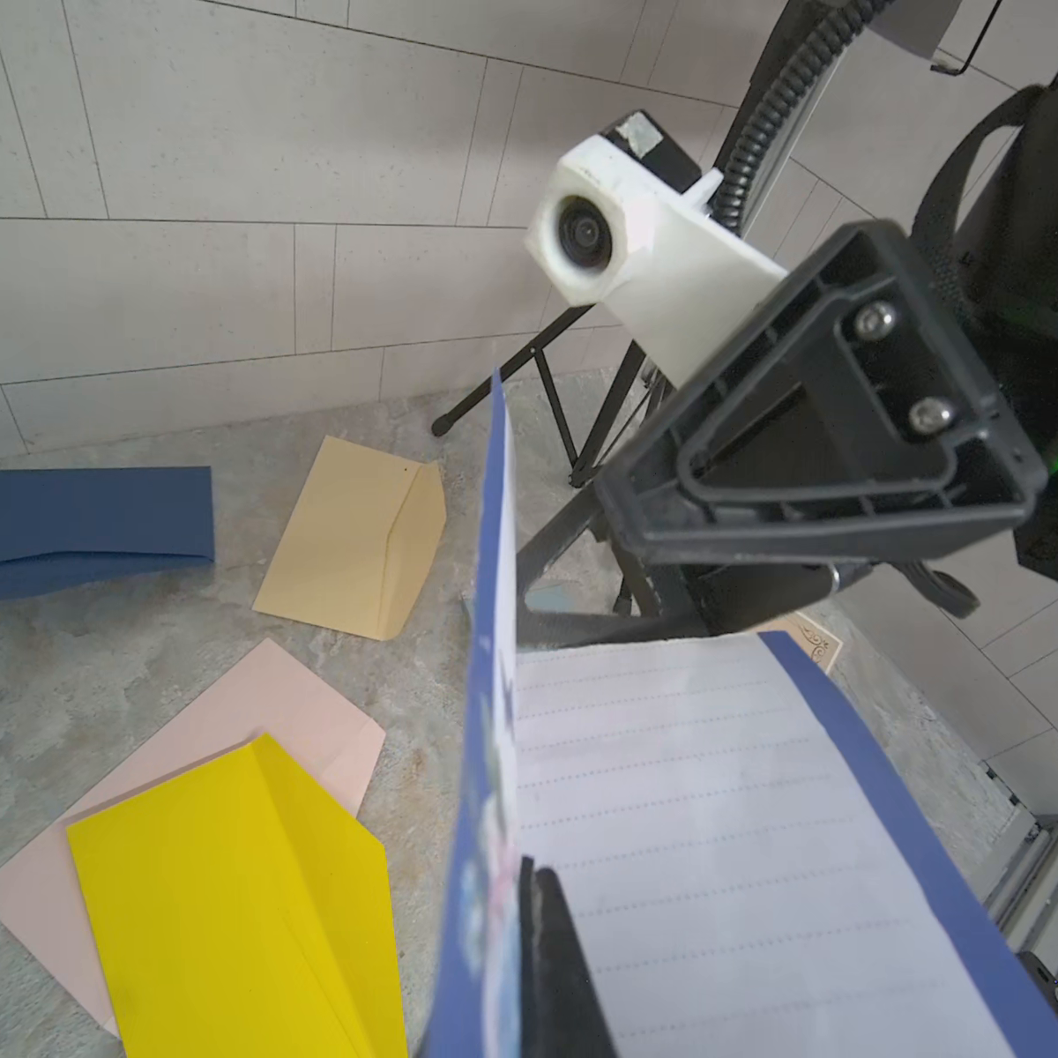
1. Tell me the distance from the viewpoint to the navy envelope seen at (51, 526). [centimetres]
About 48 cm.
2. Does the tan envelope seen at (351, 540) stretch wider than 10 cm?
Yep.
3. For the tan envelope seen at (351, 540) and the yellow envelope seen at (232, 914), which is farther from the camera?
The tan envelope.
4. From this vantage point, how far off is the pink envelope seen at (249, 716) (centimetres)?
About 44 cm.
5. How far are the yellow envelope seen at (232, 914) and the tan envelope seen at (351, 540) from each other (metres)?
About 0.29 m.
